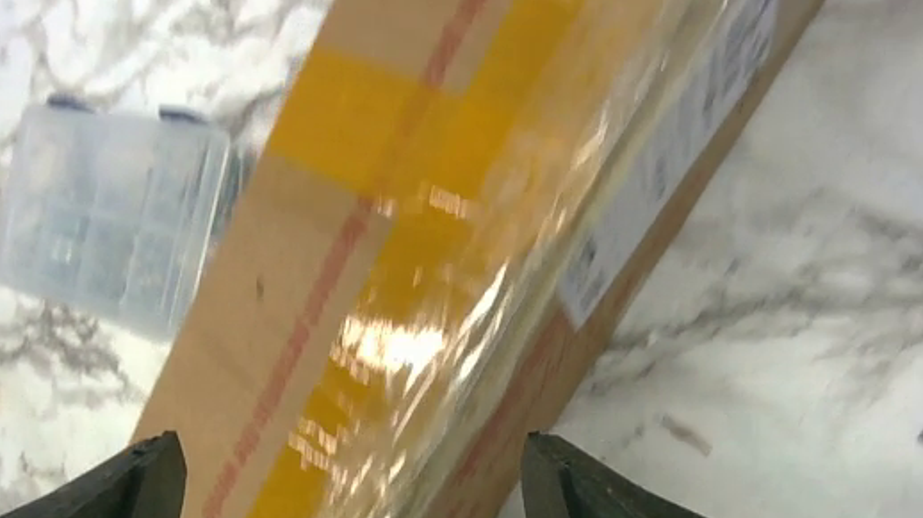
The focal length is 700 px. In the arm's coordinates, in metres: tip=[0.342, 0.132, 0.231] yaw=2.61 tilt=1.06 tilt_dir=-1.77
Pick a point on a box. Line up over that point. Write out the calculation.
Box: pixel (519, 102)
Spot straight below the gripper: (596, 437)
Gap right in the picture ≈ 0.016 m, ignoring height (the point only appears left of the landing spot because of the viewpoint)
Gap up in the picture ≈ 0.105 m
Picture right, in the arm's axes = (cos(yaw), sin(yaw)) = (cos(2.61), sin(2.61)) = (-0.862, 0.507)
Picture up, in the arm's axes = (-sin(yaw), cos(yaw)) = (-0.507, -0.862)
Move = gap right × picture right + gap up × picture up = 0.016 × (-0.862, 0.507) + 0.105 × (-0.507, -0.862) = (-0.067, -0.082) m
New position = tip + move = (0.342, 0.132) + (-0.067, -0.082) = (0.275, 0.050) m
Distance to move = √((-0.067)² + (-0.082)²) = 0.106 m
Lined up before moving (within 0.02 m)? 0.106 ≥ 0.02, so no
